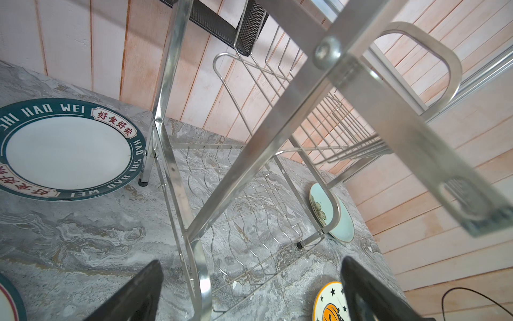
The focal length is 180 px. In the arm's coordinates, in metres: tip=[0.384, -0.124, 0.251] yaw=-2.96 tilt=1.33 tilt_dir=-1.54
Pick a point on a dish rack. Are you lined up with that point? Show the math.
Dish rack: at (221, 187)
Where the gripper would land if it went straight down: below the image
Offset right in the image: about -0.021 m
Offset up in the image: about 0.046 m
Image right, in the arm's axes = (cos(yaw), sin(yaw)) = (cos(-2.96), sin(-2.96)) = (-0.984, -0.181)
Image up, in the arm's axes = (-sin(yaw), cos(yaw)) = (0.181, -0.984)
Move = offset right * image right + offset up * image up = -0.021 * (-0.984, -0.181) + 0.046 * (0.181, -0.984) = (0.029, -0.041) m
Goal = tip + move = (0.384, -0.124) + (0.029, -0.041) = (0.413, -0.165) m
Distance to move = sqrt(0.029^2 + (-0.041)^2) = 0.050 m
Lined up (within 0.02 m)? 0.050 >= 0.02, so no
